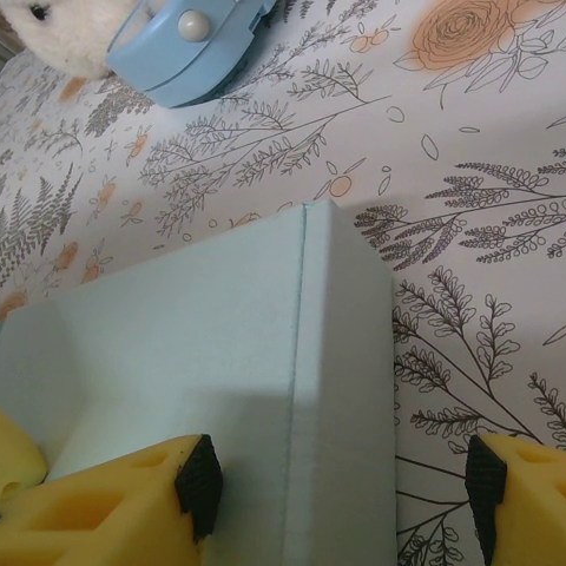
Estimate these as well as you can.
Expressed in the hand's own frame, the displacement to the box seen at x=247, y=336 is 0.8 in to the left, 0.7 in up and 0.8 in forward.
The lateral offset of the white toy dog from the gripper fingertips is 7.2 in to the left.
The gripper's remaining advance to be level with the white toy dog is 11.2 in.
